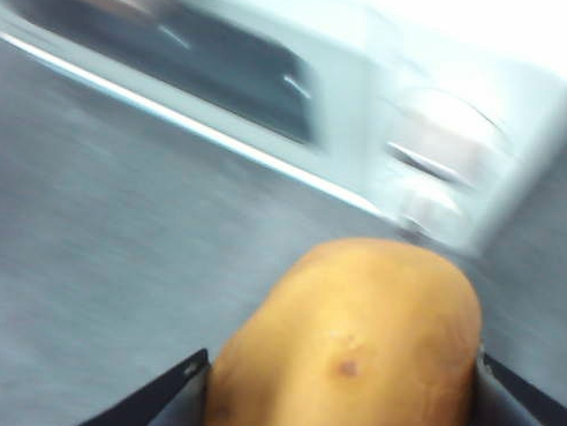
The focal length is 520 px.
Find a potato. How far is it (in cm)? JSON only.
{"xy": [338, 396], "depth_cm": 9.4}
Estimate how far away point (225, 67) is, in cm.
25.8
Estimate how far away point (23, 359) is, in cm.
33.9
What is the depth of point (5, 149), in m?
0.39
